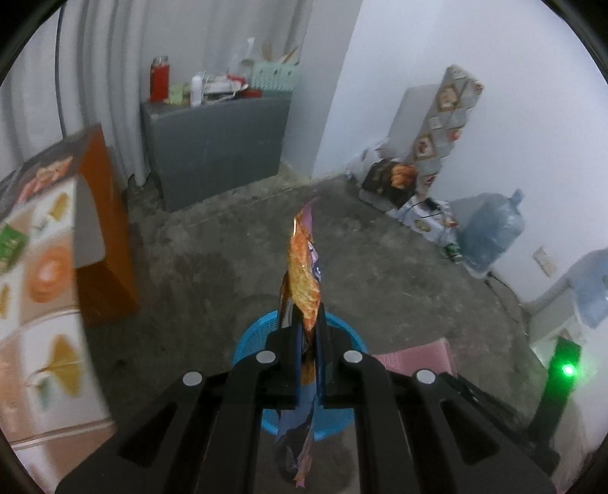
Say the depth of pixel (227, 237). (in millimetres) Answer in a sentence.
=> The camera is separated from pixel (227, 237) by 791 millimetres.
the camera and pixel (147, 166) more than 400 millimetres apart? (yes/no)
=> Yes.
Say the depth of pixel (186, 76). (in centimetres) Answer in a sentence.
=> Pixel (186, 76) has a depth from the camera of 69 centimetres.
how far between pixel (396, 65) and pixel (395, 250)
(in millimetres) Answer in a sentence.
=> The real-world distance between pixel (396, 65) and pixel (395, 250) is approximately 930 millimetres.
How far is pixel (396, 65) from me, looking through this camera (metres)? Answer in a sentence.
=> From where the picture was taken, pixel (396, 65) is about 0.81 metres away.
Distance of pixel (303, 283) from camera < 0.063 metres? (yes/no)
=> No.
